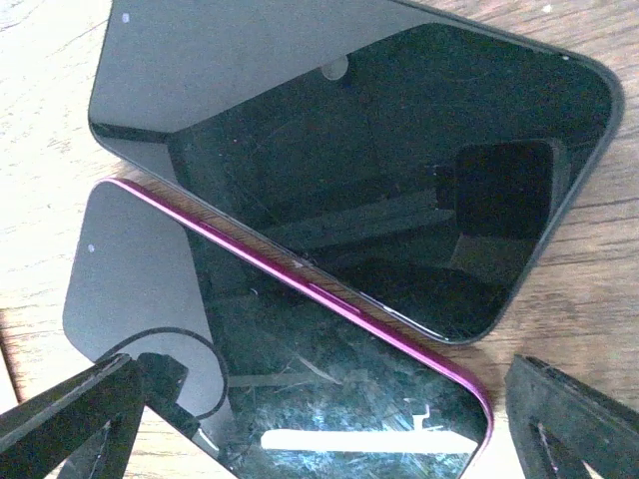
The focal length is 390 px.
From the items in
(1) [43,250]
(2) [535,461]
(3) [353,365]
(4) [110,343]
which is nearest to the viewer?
(2) [535,461]

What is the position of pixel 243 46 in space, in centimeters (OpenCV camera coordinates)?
(-2.2, -5.6, 11.2)

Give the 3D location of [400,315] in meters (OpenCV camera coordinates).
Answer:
(0.022, 0.020, 0.102)

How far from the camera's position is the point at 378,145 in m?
0.100

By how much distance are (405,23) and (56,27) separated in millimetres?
143

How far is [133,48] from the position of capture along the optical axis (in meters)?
0.128

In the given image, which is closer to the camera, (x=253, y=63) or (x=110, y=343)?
(x=253, y=63)

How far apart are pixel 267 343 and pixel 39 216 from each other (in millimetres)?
125

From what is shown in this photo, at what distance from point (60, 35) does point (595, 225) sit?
0.640 ft

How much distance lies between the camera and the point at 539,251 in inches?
3.43

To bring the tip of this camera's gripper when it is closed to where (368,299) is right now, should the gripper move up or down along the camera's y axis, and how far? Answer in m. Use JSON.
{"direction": "up", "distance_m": 0.018}

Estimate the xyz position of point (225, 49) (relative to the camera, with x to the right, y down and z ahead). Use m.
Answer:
(-0.027, -0.056, 0.114)

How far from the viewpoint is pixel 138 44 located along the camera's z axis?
12.7cm

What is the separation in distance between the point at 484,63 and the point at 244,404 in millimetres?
117

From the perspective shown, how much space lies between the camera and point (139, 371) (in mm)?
95

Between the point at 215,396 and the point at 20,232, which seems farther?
the point at 20,232

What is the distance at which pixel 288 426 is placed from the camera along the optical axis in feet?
0.388

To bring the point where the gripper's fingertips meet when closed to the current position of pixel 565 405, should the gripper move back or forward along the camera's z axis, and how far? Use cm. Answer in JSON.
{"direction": "back", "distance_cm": 2.4}

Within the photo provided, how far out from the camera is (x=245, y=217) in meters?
0.118

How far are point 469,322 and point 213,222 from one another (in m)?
0.086

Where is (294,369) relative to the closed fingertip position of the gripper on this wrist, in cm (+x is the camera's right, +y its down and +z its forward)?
(-0.9, 0.4, 2.1)

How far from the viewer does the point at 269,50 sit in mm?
109

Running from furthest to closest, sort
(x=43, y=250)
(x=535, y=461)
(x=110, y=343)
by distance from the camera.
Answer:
1. (x=43, y=250)
2. (x=110, y=343)
3. (x=535, y=461)

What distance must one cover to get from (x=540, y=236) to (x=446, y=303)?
0.087ft

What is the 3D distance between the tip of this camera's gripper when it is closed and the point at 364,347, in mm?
17

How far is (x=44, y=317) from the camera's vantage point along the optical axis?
0.174 meters

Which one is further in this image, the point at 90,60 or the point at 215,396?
the point at 90,60
